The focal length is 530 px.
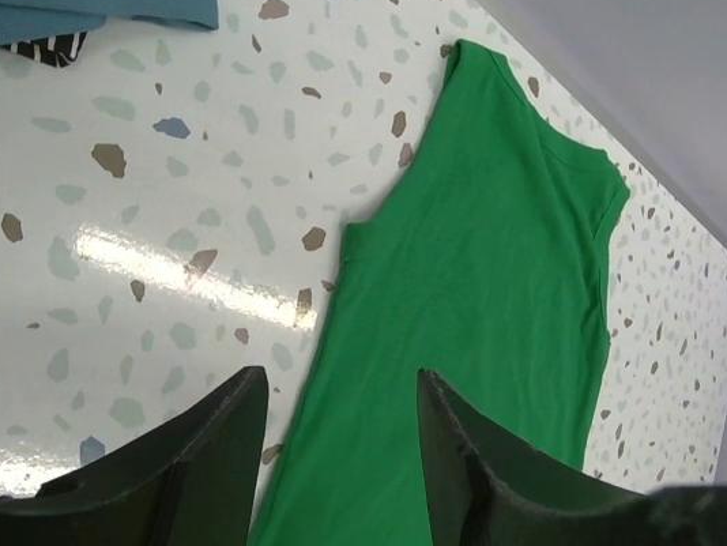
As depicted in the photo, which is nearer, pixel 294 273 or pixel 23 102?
pixel 23 102

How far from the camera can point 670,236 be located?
65.3 cm

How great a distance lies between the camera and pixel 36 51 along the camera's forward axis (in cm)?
25.9

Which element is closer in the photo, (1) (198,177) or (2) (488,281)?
(1) (198,177)

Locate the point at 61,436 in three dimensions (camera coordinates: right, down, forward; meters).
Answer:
(-0.156, 0.084, 0.271)

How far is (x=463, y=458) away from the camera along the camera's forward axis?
0.08 meters

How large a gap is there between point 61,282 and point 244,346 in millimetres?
107

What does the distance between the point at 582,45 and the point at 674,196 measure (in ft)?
0.90

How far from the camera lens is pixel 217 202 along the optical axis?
0.32 m

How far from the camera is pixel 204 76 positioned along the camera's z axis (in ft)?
1.02

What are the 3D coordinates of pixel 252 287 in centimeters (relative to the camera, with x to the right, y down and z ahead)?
(-6.9, 0.9, 33.1)

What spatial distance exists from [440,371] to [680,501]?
0.40m

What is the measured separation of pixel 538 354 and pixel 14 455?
41.2 centimetres

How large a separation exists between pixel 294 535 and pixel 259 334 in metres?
0.14

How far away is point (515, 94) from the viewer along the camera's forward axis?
453 mm

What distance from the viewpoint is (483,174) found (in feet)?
1.45

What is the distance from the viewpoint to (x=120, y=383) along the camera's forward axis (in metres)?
0.29

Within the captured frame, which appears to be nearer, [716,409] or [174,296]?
[174,296]

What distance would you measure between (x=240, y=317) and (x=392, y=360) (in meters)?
0.12

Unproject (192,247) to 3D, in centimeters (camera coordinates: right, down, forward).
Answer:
(-9.9, -1.5, 30.9)

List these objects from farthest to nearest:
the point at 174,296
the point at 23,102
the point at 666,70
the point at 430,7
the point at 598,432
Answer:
the point at 598,432, the point at 666,70, the point at 430,7, the point at 174,296, the point at 23,102

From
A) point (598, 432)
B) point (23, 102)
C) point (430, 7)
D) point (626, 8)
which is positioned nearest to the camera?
point (23, 102)

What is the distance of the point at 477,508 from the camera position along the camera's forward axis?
0.232 feet
